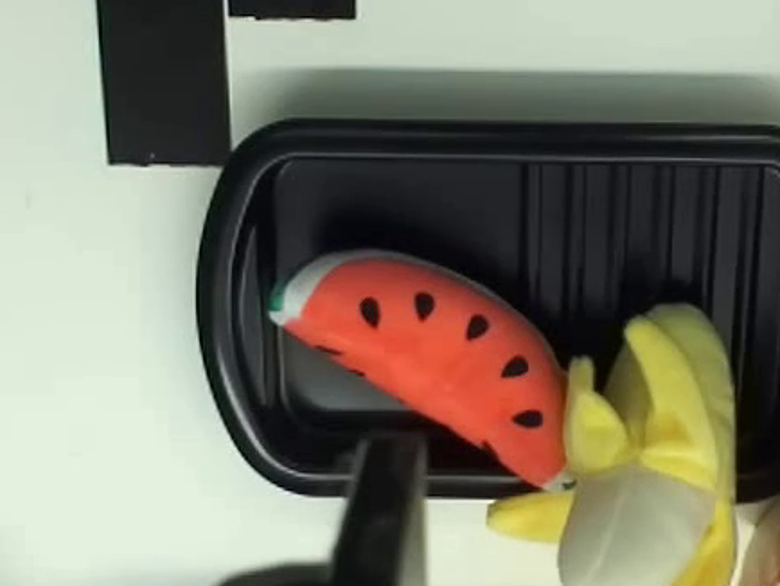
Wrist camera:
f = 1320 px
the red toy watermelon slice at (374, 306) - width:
0.05 m.
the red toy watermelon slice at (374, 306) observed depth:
0.49 m.
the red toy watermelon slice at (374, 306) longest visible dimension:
0.11 m.
